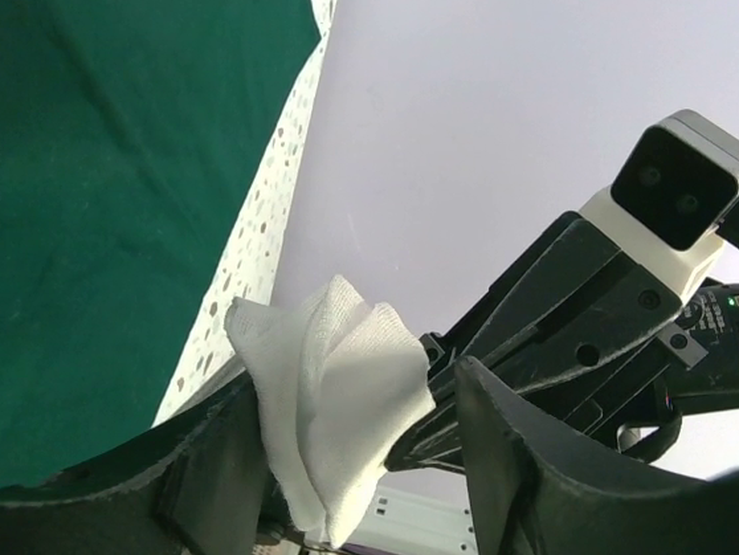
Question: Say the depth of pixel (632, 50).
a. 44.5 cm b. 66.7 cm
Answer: b. 66.7 cm

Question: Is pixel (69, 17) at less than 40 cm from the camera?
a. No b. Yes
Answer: b. Yes

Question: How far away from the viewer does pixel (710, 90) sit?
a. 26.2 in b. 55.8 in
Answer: a. 26.2 in

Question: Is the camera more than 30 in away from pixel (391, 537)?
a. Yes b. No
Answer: b. No

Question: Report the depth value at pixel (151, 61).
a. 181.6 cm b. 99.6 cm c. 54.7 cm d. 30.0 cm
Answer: d. 30.0 cm

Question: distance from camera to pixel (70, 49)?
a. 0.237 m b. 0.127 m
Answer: a. 0.237 m

